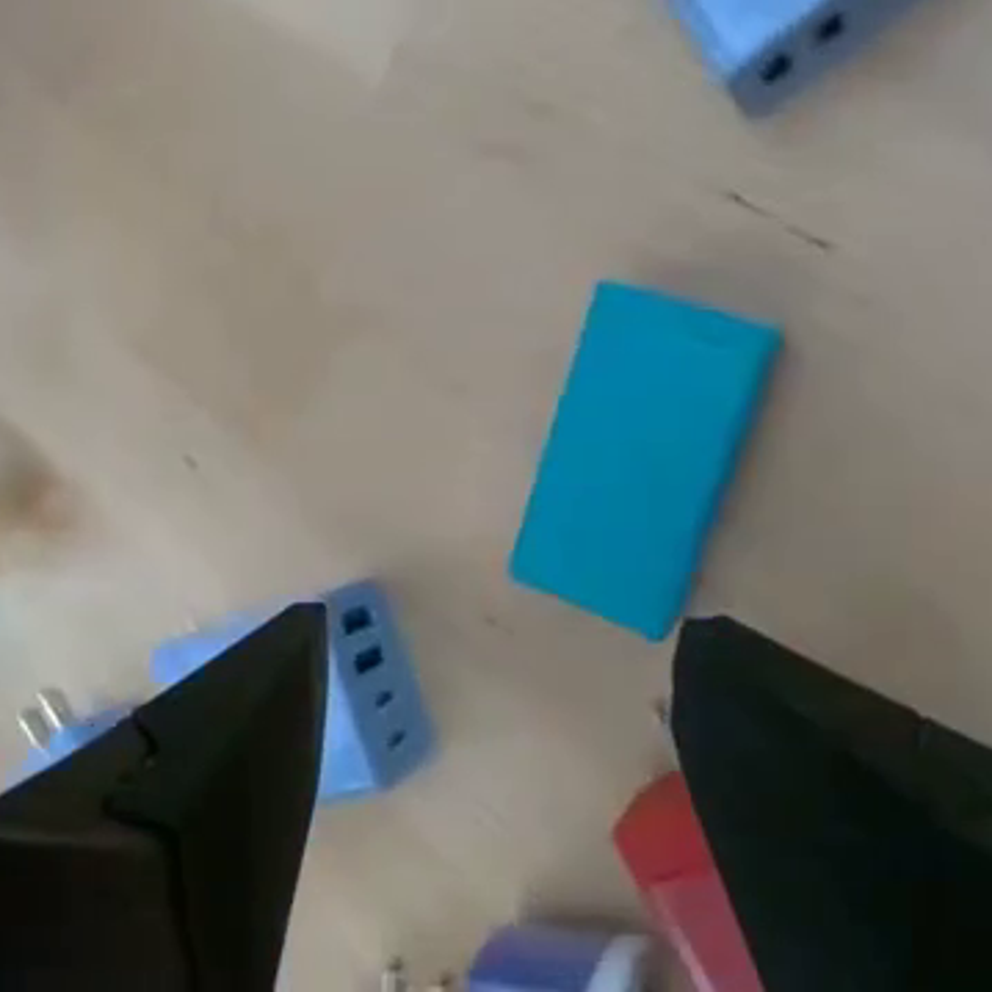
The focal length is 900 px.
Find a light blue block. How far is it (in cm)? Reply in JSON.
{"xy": [675, 360], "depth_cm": 16.0}
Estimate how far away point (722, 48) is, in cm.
14.7
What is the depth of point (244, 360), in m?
0.23
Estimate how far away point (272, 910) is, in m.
0.08
